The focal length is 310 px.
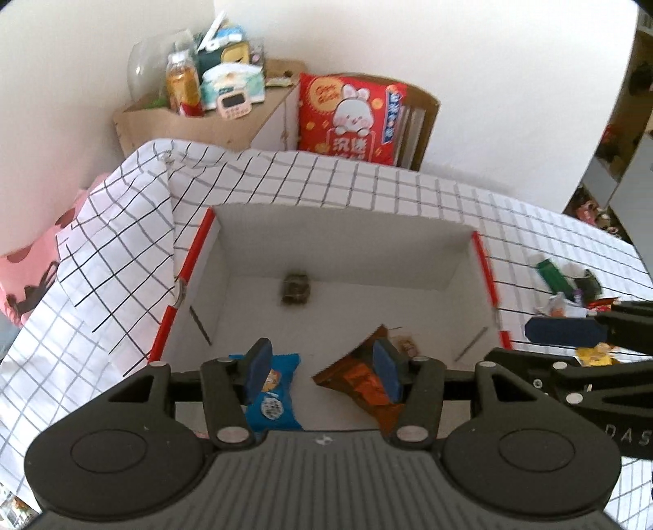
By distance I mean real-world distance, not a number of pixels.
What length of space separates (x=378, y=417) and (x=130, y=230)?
398mm

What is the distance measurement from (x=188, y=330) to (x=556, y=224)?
0.655m

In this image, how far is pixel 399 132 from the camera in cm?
97.1

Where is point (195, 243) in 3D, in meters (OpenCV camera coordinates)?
(-0.114, -0.026, 0.257)

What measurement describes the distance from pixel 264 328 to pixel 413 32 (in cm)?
101.6

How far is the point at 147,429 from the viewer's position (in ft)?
0.179

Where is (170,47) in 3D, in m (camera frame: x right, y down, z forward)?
(-0.343, -0.504, 0.483)

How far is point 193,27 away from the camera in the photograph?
0.653 meters

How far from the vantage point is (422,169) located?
1151mm

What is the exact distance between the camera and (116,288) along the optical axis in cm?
33.4

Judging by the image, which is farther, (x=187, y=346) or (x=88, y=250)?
(x=88, y=250)

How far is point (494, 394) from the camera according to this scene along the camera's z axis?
70 millimetres

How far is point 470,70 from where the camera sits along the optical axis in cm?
80.1

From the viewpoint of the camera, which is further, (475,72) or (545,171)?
(545,171)

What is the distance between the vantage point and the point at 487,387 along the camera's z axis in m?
0.074

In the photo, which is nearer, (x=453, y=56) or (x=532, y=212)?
(x=532, y=212)

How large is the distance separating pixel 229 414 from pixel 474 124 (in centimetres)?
121.9
